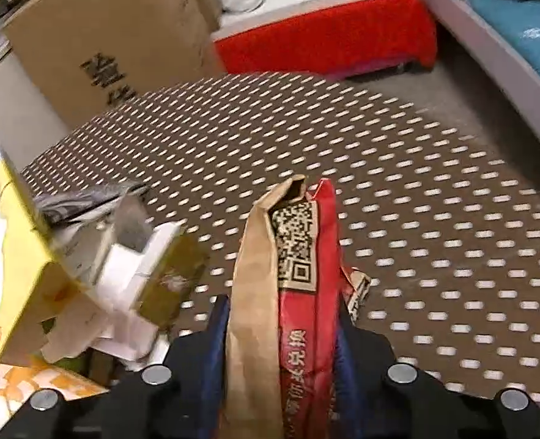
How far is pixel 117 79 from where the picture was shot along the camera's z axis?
3.012 ft

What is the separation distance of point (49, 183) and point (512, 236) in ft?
1.202

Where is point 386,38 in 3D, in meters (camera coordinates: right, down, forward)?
(0.418, -0.649, 1.201)

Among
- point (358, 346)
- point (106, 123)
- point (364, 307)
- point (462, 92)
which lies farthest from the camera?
point (462, 92)

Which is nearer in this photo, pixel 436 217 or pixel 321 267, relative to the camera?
pixel 321 267

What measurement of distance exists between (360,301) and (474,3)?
105.6cm

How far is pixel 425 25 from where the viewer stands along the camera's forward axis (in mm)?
1149

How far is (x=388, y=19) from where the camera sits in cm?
114.0

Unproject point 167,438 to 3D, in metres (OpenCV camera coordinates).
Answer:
(-0.020, 0.043, 0.064)

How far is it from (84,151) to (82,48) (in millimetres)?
698

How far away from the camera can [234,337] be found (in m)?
0.102

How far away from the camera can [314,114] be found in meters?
0.250

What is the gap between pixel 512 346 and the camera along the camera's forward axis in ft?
0.419

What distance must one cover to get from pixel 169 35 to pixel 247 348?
93.2cm

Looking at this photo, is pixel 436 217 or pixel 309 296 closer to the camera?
pixel 309 296

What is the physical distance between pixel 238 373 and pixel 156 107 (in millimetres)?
286

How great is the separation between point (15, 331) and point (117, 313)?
0.168 feet

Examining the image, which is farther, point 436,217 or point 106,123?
point 106,123

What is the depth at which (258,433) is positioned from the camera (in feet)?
0.301

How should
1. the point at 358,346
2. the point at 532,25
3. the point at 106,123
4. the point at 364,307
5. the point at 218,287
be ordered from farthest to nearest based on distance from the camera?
the point at 532,25 > the point at 106,123 > the point at 218,287 > the point at 364,307 > the point at 358,346

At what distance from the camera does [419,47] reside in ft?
4.013

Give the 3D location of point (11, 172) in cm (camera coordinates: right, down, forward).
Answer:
(-10.1, -1.8, 12.2)

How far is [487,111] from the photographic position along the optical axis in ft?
3.645
